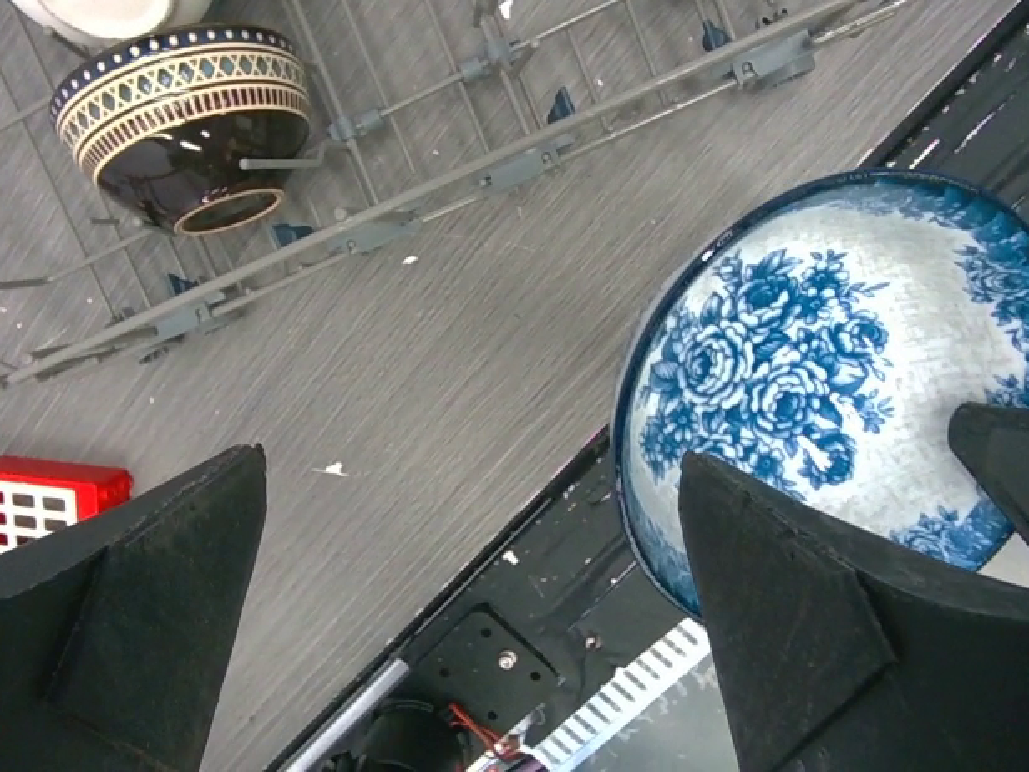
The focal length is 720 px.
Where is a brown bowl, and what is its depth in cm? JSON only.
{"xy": [184, 107], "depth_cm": 28.2}
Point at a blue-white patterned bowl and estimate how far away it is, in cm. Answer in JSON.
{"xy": [869, 311], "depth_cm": 19.7}
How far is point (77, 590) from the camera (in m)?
0.08
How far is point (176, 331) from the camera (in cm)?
35.9
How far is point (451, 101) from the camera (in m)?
0.39
